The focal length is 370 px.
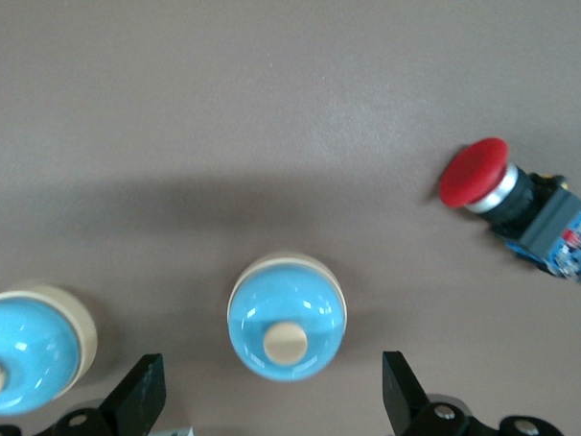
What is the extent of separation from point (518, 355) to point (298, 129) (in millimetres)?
177

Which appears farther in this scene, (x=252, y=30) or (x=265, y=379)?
(x=265, y=379)

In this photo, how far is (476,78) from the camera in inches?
7.25

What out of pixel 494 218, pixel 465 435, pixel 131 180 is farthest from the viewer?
pixel 131 180

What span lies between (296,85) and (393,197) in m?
0.075

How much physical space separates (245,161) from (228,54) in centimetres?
5.3

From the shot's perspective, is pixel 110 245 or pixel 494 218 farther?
pixel 110 245

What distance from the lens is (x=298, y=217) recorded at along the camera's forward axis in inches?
7.73

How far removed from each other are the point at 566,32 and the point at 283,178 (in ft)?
0.515

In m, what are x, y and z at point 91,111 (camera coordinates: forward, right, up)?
(0.189, -0.100, 0.053)

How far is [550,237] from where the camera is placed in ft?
0.549

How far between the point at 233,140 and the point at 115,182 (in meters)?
0.066

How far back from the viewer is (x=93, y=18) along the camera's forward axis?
0.182 m

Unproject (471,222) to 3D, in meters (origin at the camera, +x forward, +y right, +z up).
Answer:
(0.195, 0.096, -0.002)

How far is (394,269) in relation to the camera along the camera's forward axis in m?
0.200

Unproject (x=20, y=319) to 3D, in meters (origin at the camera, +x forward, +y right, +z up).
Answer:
(0.179, -0.130, -0.049)

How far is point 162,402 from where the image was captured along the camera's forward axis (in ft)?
0.484

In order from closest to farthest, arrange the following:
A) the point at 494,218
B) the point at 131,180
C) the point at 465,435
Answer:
the point at 465,435, the point at 494,218, the point at 131,180

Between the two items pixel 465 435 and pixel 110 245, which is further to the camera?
pixel 110 245

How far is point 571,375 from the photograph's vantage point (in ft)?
0.679

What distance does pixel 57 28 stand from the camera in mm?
183

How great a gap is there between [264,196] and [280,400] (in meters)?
0.118

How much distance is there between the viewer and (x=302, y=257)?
0.645 ft
